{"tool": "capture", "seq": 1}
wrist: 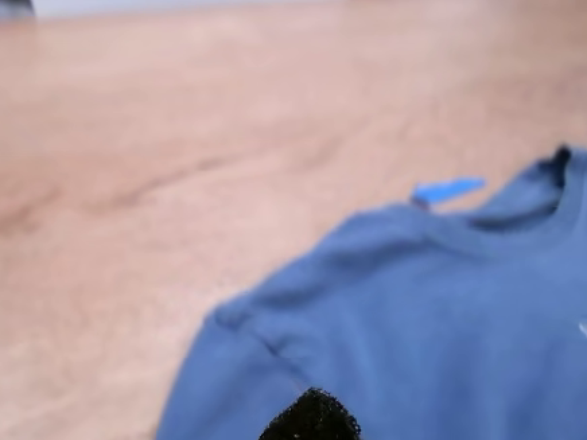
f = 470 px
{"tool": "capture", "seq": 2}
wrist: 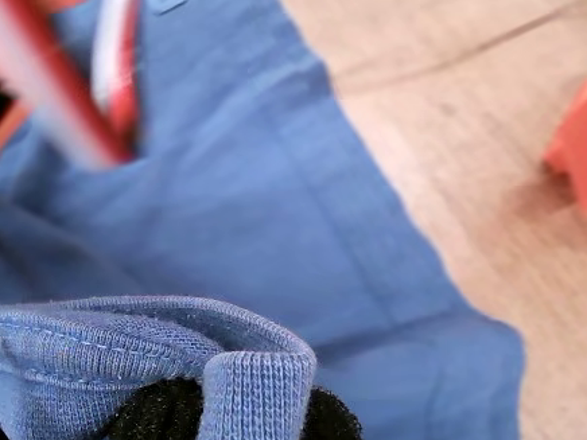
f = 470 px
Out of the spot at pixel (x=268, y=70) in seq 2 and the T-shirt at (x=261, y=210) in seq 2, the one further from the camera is the spot at pixel (x=268, y=70) in seq 2.
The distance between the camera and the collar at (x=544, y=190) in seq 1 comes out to 14.4 inches.
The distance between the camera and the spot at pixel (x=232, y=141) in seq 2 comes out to 9.4 inches.
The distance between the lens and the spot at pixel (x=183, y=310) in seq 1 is 9.6 inches.
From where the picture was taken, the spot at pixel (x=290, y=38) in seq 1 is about 19.8 inches away.
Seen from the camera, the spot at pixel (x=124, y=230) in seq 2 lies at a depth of 8.5 inches.
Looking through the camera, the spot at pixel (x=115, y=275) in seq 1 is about 10.0 inches away.
